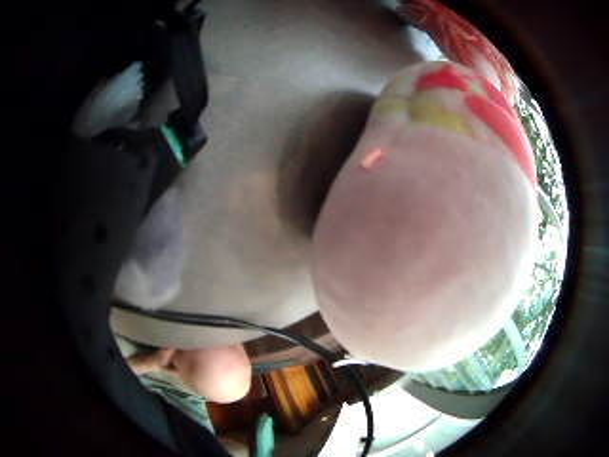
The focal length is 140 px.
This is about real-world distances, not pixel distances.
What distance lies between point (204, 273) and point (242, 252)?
0.097 feet

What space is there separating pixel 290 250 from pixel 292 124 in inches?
2.63

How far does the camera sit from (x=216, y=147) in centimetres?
4.8

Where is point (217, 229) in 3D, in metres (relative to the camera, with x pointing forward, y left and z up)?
(0.063, 0.045, -0.004)

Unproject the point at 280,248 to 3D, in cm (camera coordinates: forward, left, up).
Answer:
(8.2, 1.6, -1.6)

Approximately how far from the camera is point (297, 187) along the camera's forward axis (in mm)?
70

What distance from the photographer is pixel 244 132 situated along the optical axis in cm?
4.9

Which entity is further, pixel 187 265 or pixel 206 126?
pixel 187 265

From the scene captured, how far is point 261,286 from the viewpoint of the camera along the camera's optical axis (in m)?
0.091

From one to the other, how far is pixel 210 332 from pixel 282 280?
10.9cm

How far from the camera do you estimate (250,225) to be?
0.069m

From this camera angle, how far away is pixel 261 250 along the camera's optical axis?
78 mm

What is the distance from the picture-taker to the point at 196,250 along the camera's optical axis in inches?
2.48

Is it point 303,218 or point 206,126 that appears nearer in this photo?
point 206,126

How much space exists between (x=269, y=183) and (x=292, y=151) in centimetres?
1.8

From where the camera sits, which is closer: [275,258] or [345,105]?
[345,105]

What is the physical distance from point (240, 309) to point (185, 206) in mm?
89

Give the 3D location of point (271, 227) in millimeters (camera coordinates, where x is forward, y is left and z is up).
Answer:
(73, 20, -4)

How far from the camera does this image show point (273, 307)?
0.355 ft

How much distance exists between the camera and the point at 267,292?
0.096m

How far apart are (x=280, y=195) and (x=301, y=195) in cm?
1.1
